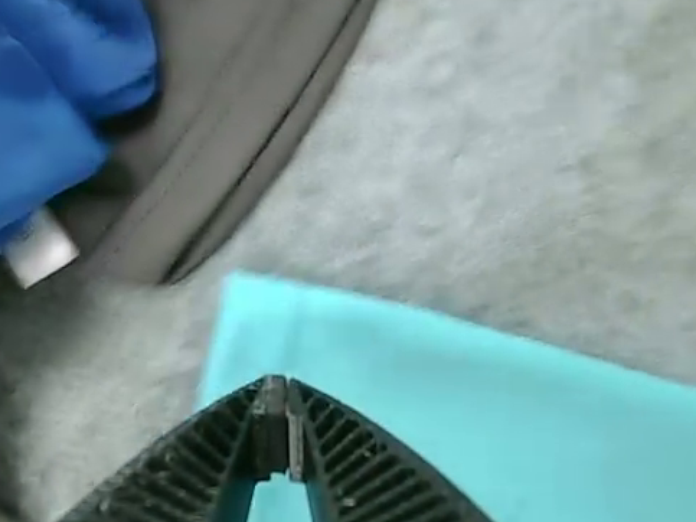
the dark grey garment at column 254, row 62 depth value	152 mm
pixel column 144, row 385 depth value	163 mm
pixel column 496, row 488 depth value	171 mm
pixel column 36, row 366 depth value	161 mm
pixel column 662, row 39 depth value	163 mm
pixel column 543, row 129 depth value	163 mm
